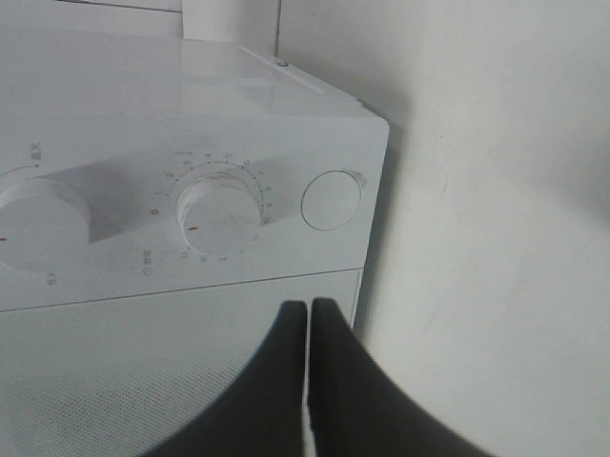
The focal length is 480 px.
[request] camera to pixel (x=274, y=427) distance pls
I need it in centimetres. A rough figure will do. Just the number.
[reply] 7
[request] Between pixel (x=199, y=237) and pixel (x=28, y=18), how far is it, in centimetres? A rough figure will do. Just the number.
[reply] 74
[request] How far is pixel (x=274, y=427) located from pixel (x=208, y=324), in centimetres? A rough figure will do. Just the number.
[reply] 21
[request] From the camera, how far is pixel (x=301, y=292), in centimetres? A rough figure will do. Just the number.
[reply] 28
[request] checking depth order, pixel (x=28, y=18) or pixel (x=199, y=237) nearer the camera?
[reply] pixel (x=199, y=237)
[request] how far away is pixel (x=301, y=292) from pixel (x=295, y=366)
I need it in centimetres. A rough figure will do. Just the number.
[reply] 19
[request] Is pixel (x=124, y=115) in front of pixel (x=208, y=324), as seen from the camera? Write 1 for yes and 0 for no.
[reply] 1
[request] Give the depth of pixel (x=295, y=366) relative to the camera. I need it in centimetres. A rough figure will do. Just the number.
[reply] 9
